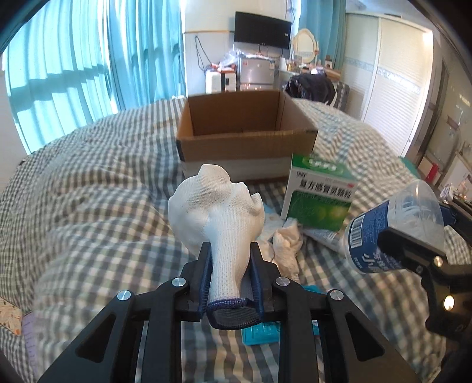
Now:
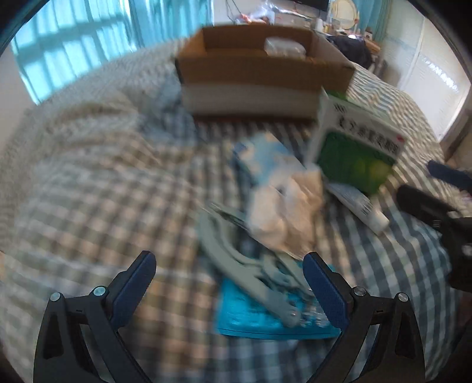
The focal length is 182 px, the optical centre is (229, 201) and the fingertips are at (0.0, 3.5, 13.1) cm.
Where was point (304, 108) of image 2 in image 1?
[279, 169]
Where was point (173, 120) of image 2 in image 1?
[174, 189]
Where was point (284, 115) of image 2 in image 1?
[264, 177]
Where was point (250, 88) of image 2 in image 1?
[236, 162]
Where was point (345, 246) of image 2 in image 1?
[323, 270]
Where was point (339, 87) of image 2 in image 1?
[304, 148]
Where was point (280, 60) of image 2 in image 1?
[257, 137]
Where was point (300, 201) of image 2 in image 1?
[285, 247]
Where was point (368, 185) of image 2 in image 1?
[331, 224]
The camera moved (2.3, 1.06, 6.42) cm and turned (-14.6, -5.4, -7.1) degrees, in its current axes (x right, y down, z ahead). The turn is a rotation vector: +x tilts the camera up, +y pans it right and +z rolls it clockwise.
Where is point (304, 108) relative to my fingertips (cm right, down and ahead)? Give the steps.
Match in image 1: (279, 169)
Lens distortion: too large to triangulate
Estimated depth ≈ 19.9 cm
Right of the camera ≈ 9.8 cm
Down from the camera ≈ -12.2 cm
Offset = (right, down, depth) - fingertips = (9.8, -12.2, 19.9) - (0.0, 3.5, 13.1) = (9.8, -15.7, 6.8) cm
Would closing now pinch that exact spot? no
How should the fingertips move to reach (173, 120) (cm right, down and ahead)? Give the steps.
Match in image 1: (174, 189)
Lens distortion: too large to triangulate
Estimated depth ≈ 24.3 cm
Right of the camera ≈ -8.3 cm
Down from the camera ≈ -12.1 cm
Offset = (right, down, depth) - fingertips = (-8.3, -12.1, 24.3) - (0.0, 3.5, 13.1) = (-8.3, -15.6, 11.2) cm
Would closing now pinch that exact spot? no
